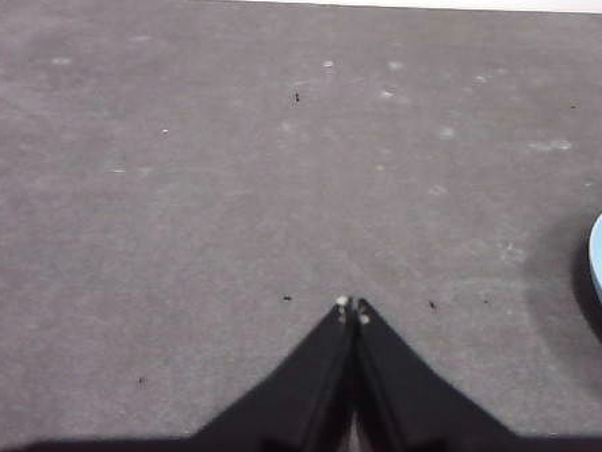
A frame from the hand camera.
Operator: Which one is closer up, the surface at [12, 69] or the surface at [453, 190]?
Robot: The surface at [453, 190].
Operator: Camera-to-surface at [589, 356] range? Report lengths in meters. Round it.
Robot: Around 0.28 metres.
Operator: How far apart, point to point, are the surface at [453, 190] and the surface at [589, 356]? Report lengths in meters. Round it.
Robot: Around 0.14 metres.
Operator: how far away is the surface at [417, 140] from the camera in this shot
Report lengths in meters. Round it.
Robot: Around 0.45 metres.
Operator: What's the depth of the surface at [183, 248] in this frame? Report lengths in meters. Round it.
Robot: Around 0.34 metres.
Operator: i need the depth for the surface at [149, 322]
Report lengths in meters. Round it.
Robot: Around 0.29 metres.
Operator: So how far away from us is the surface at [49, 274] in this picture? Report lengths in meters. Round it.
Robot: Around 0.32 metres.
